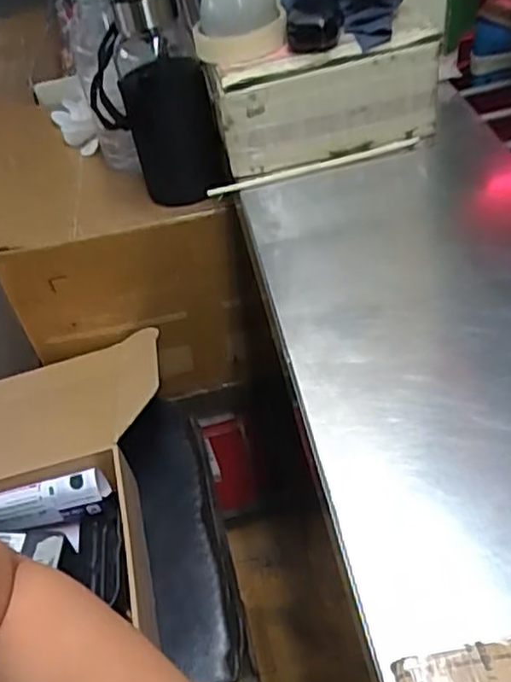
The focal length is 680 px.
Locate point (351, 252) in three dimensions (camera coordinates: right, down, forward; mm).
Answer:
(100, -91, 729)

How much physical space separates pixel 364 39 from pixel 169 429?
1.346ft

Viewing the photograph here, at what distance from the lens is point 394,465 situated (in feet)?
1.28

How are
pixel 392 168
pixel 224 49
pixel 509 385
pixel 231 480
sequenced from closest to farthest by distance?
pixel 509 385 → pixel 224 49 → pixel 392 168 → pixel 231 480

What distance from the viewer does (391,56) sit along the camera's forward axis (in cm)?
60.6

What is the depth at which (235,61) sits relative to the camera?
1.993 feet

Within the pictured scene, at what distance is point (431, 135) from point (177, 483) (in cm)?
40.7

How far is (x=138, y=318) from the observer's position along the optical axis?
2.831 ft

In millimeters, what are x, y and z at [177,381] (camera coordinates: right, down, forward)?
(-112, 60, 961)

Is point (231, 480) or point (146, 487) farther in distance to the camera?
point (231, 480)

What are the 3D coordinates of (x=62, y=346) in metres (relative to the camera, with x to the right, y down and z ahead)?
(-0.255, 0.009, 0.885)

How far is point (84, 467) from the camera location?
2.060 ft

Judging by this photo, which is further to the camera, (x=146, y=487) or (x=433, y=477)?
(x=146, y=487)

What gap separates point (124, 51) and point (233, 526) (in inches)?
33.76

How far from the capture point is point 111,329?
87.3 centimetres

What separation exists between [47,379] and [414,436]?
0.57 meters

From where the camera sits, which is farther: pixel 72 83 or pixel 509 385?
pixel 72 83

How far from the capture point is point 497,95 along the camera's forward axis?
0.84 meters

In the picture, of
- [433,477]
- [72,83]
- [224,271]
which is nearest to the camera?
[433,477]

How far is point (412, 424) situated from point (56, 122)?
795mm

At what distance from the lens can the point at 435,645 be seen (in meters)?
0.31

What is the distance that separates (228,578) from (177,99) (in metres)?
0.51

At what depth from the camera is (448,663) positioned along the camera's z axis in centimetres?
30.2
